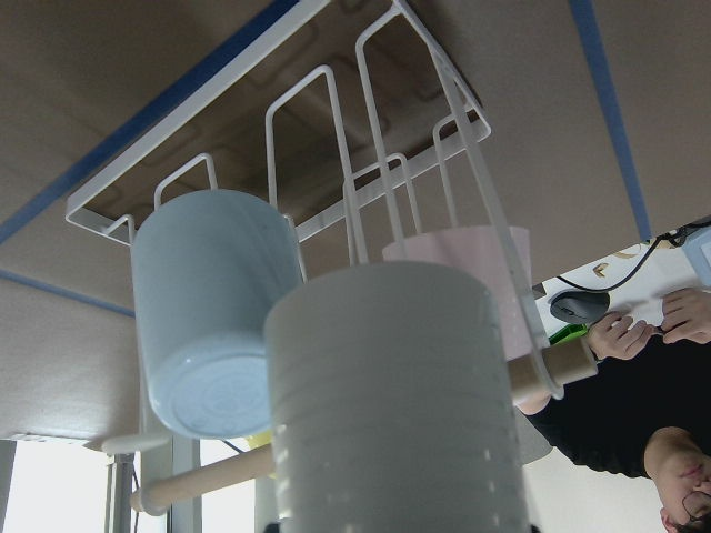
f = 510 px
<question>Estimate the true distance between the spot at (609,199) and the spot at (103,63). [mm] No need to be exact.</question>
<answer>368</answer>
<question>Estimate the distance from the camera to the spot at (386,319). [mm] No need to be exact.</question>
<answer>103</answer>
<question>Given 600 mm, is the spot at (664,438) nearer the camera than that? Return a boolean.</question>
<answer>false</answer>
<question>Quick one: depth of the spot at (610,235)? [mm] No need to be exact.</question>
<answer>469</answer>
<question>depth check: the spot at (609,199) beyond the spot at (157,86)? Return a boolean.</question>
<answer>true</answer>
